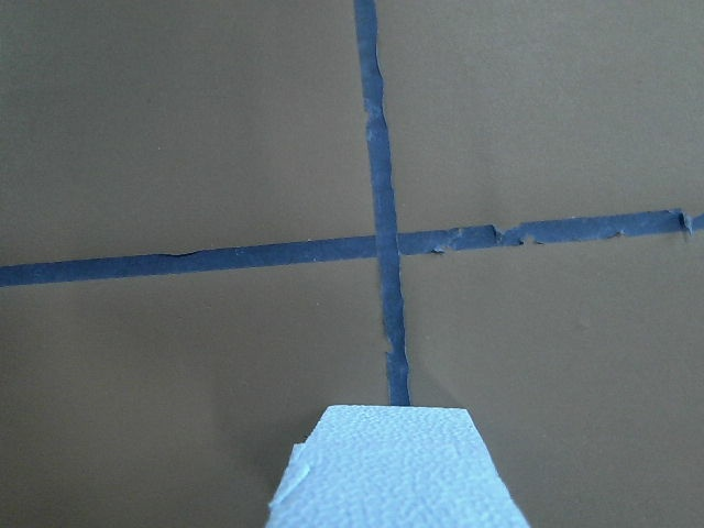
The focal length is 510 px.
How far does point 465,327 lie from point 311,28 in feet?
0.509

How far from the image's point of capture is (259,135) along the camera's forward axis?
23.8 centimetres

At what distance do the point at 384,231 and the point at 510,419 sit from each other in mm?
98

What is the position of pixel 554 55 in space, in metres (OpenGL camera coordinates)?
(0.090, 0.095, -0.228)

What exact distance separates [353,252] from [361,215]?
1.7cm

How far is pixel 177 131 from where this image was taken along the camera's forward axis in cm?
24.2

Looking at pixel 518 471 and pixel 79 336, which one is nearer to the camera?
pixel 518 471

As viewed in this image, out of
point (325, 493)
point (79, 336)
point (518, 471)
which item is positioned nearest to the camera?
point (325, 493)

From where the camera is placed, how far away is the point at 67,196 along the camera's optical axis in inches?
9.63

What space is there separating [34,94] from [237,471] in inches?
8.11

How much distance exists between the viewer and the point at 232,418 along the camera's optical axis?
0.754 ft

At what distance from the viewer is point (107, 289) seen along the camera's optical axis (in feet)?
0.785

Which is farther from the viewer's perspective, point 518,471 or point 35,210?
point 35,210

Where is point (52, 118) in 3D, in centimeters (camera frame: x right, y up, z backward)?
(-14.6, 7.2, -24.8)

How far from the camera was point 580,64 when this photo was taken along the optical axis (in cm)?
22.7

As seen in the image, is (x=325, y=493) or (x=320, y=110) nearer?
(x=325, y=493)

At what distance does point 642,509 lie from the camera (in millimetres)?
211

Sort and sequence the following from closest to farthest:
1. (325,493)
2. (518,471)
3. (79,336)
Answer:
(325,493) < (518,471) < (79,336)

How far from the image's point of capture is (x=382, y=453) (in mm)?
164

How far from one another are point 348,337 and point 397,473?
8.5cm

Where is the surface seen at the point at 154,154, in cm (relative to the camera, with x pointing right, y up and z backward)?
(-9.4, 5.3, -24.2)

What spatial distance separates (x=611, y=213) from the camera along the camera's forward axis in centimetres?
22.1

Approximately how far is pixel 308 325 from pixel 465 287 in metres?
0.072
